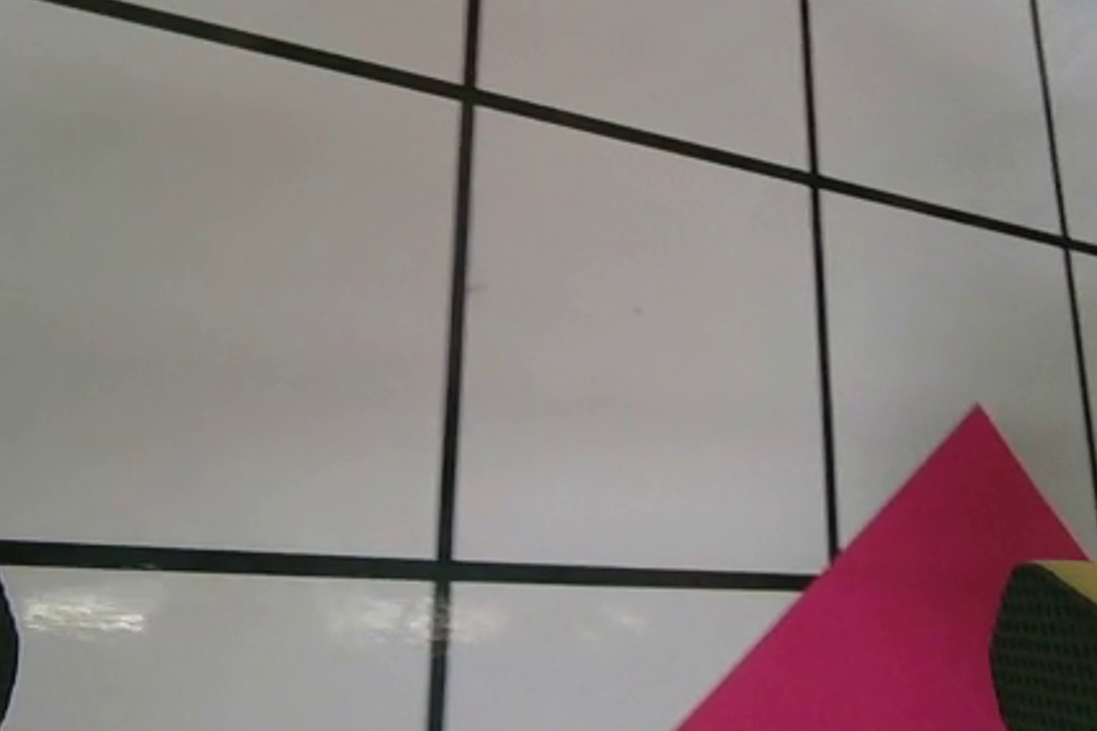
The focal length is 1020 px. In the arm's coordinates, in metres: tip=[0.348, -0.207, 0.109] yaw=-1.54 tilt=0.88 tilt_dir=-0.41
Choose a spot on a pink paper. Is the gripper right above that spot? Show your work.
Pink paper: at (881, 696)
Spot straight below the gripper: (232, 585)
Offset right in the image ≈ 0.151 m
Offset up in the image ≈ -0.026 m
Image right, in the arm's axes = (cos(yaw), sin(yaw)) = (cos(-1.54), sin(-1.54)) = (0.031, -1.000)
Image up, in the arm's axes = (-sin(yaw), cos(yaw)) = (1.000, 0.031)
Move = offset right * image right + offset up * image up = 0.151 * (0.031, -1.000) + (-0.026) * (1.000, 0.031) = (-0.021, -0.152) m
Goal = tip + move = (0.348, -0.207) + (-0.021, -0.152) = (0.327, -0.359) m
Length of the move = sqrt((-0.021)^2 + (-0.152)^2) = 0.153 m
Lined up (within 0.02 m)? 0.153 >= 0.02, so no
